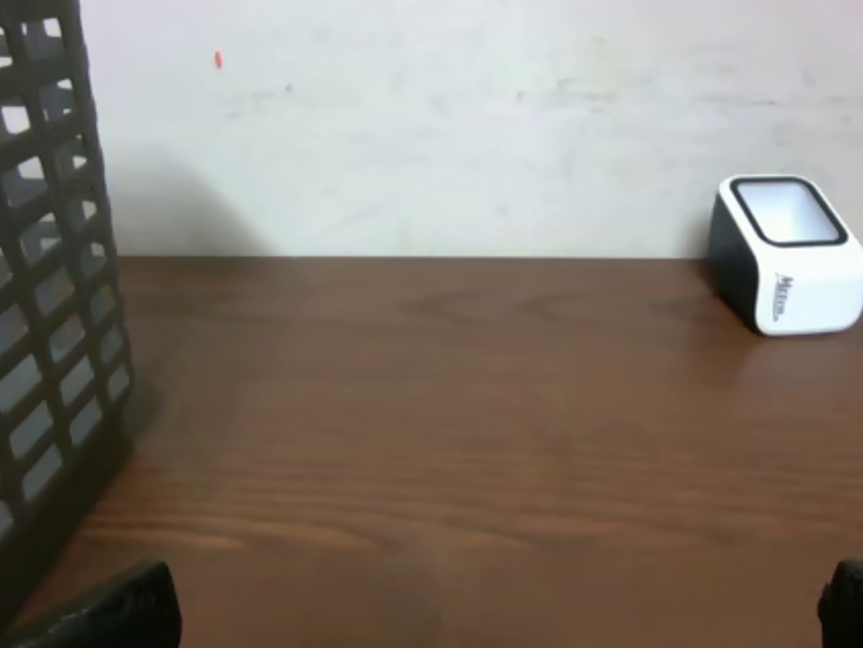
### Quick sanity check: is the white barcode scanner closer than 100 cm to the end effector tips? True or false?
True

